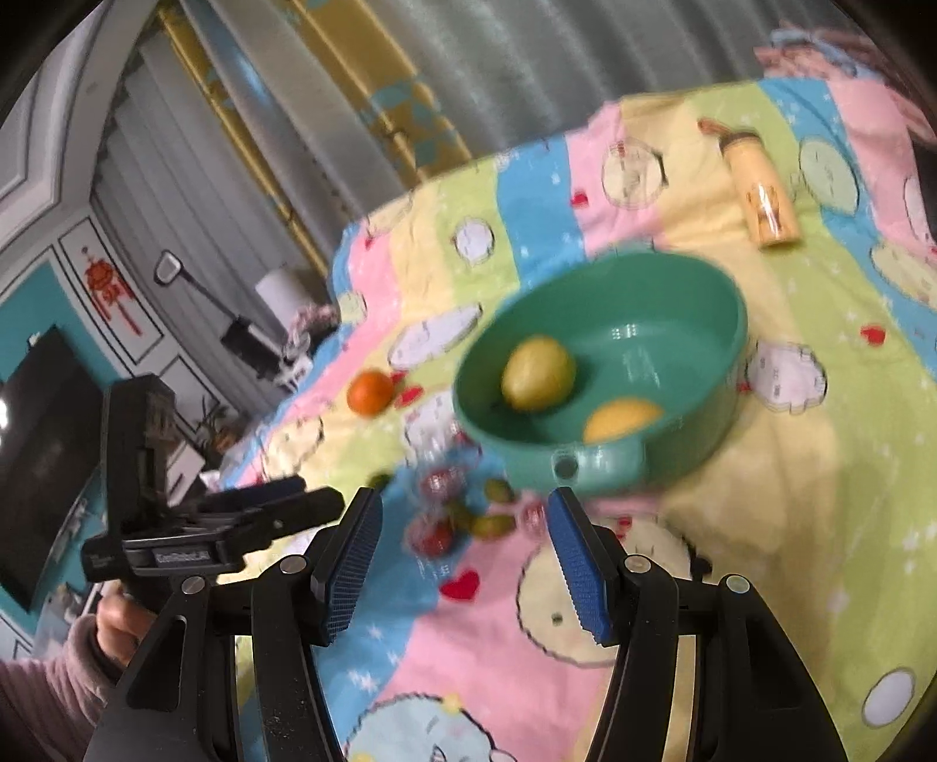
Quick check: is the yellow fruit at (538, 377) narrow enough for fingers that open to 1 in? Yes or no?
no
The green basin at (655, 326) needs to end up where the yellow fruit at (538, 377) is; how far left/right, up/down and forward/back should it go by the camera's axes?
4.2 in to the left, 1.8 in down, 0.1 in back
